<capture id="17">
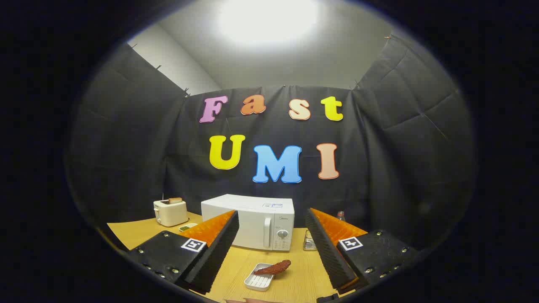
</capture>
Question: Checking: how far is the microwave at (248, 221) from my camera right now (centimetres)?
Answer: 48.3

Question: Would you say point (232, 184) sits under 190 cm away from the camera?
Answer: yes

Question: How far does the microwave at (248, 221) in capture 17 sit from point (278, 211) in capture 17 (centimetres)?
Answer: 12.9

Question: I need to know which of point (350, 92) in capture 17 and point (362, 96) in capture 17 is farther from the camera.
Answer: point (350, 92) in capture 17

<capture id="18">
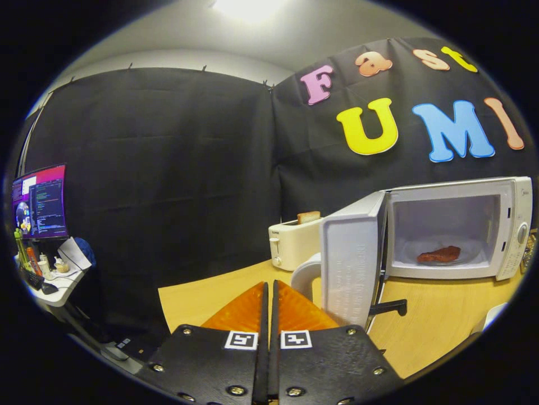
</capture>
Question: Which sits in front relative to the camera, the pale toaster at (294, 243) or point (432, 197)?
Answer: point (432, 197)

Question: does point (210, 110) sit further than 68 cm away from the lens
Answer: yes

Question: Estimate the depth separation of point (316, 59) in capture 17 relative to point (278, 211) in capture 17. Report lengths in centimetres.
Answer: 114.7

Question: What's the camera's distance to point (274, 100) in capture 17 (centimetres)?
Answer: 112.2

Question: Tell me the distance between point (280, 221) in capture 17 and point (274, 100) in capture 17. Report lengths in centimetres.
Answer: 107.0

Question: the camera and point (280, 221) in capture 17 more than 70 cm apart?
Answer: no

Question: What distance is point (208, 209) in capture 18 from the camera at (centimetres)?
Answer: 88.9

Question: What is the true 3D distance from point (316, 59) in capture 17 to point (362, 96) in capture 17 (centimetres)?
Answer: 145.5

